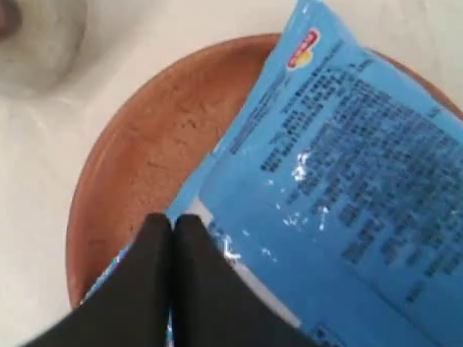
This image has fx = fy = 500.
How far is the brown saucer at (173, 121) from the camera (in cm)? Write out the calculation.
Actual size ≈ 9.7 cm
Edge pixels: (66, 257), (234, 40)
Size in pixels = √((234 − 66)² + (257 − 40)²) = 274 px
Depth = focal length × actual size ÷ size in pixels = 500 × 9.7 ÷ 274 = 17.7 cm
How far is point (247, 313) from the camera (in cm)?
7.5
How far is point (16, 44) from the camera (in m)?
0.154
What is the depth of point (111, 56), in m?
0.200
